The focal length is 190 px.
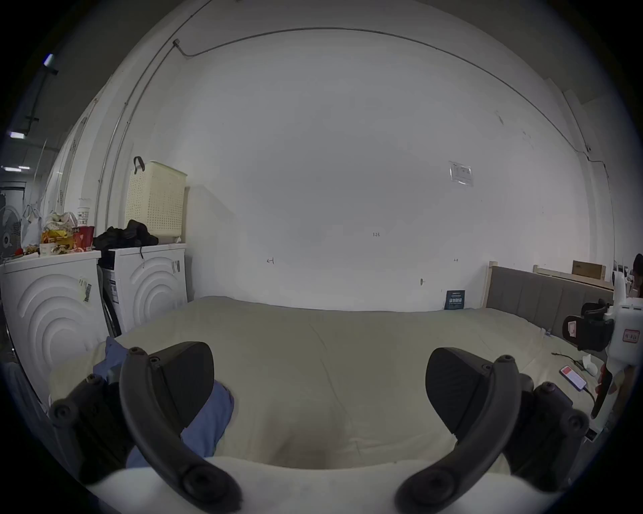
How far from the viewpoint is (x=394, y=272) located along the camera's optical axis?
3.743 feet

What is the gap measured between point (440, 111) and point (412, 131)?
409 mm

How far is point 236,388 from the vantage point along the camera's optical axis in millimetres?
393

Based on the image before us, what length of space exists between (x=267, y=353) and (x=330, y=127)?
52.21 inches

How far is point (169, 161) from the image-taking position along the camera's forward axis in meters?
1.149

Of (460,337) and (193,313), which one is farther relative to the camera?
(193,313)

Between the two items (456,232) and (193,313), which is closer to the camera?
(193,313)

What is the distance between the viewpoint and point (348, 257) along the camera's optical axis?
45.11 inches

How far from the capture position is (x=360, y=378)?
488 millimetres

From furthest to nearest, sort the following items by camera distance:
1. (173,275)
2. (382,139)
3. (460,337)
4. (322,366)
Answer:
(382,139), (173,275), (460,337), (322,366)

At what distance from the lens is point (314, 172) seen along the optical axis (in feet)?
3.653

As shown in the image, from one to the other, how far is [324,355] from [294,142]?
1.224m

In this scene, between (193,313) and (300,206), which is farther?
(300,206)

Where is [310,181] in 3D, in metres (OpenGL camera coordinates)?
(-0.068, 0.473, -1.119)

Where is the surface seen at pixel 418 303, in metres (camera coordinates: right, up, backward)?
(0.649, -0.303, -1.147)

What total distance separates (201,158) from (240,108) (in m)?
0.497

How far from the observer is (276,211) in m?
1.144

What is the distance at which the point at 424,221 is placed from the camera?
1.107m

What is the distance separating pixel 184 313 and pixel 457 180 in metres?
1.902

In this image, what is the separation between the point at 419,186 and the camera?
1.090 metres

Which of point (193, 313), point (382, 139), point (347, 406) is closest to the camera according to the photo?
point (347, 406)

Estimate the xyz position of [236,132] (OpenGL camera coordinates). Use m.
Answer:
(-0.625, 0.923, -1.110)

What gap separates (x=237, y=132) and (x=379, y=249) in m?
1.309
